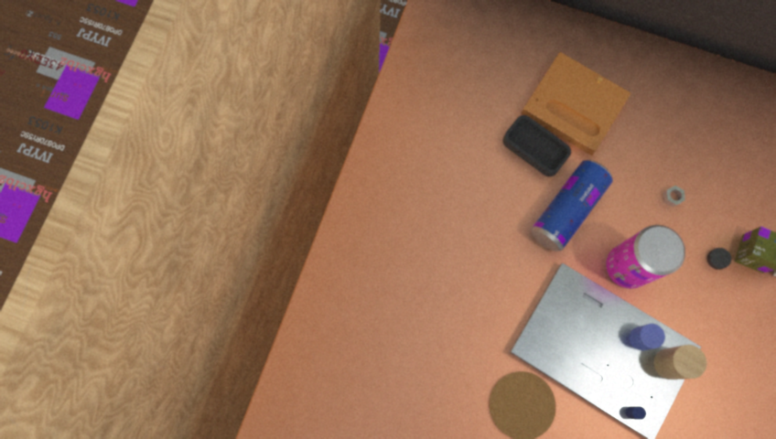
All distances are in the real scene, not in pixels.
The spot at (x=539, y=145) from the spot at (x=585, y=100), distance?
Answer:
9.7 cm
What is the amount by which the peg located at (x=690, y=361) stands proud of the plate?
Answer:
6.6 cm
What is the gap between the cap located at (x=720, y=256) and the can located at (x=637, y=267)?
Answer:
8.3 cm
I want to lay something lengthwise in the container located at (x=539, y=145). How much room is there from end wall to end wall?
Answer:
8.6 cm
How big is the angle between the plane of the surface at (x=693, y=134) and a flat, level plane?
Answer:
0 deg
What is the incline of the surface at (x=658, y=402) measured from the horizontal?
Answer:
0 deg
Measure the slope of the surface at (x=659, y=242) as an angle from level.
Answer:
0 deg
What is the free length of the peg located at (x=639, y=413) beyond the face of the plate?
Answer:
2.8 cm
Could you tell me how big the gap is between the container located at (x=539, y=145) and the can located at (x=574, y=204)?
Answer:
1.8 cm
